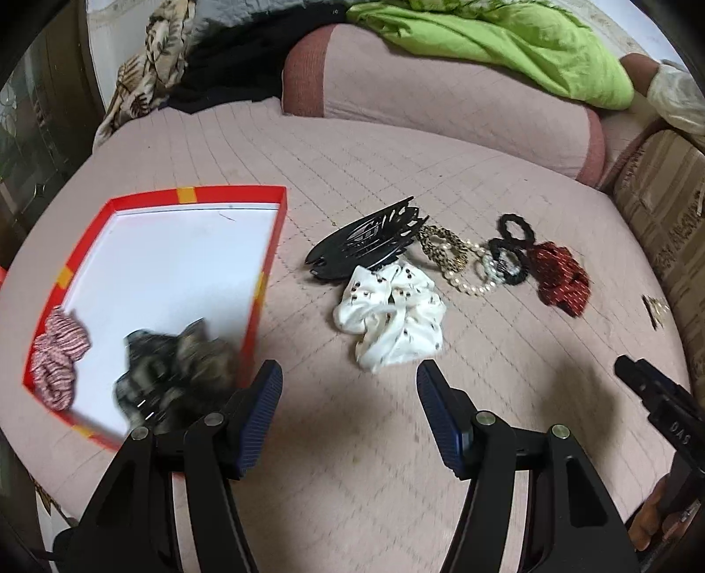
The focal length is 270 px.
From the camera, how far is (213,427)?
6.6 cm

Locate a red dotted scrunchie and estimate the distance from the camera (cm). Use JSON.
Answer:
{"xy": [562, 278], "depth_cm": 22.2}

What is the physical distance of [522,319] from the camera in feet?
0.737

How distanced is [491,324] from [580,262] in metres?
0.213

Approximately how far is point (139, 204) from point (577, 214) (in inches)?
26.82

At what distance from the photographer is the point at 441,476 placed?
14.6 cm

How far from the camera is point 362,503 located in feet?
0.443

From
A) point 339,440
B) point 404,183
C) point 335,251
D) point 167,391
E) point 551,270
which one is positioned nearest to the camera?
point 167,391

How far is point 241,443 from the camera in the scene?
0.205 ft

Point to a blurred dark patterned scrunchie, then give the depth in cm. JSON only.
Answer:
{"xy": [176, 375], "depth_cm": 12.0}

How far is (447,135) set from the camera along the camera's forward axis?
1.504 ft

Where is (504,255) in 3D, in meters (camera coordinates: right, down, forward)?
(0.170, -0.043, 0.263)

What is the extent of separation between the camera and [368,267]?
209mm

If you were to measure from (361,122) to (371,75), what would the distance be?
106 millimetres

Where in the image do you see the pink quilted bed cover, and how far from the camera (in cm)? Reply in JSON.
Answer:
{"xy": [353, 441], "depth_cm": 16.0}

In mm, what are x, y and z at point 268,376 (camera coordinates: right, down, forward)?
(-30, 30, 93)

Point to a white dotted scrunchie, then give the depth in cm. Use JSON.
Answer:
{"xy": [392, 318], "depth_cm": 16.9}

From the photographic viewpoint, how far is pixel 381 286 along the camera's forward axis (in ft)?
0.618

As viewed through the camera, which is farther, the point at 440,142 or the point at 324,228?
the point at 440,142

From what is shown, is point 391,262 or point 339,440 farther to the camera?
point 391,262

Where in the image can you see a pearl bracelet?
(476, 282)

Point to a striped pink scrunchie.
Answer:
(60,353)

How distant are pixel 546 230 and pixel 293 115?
0.501 metres
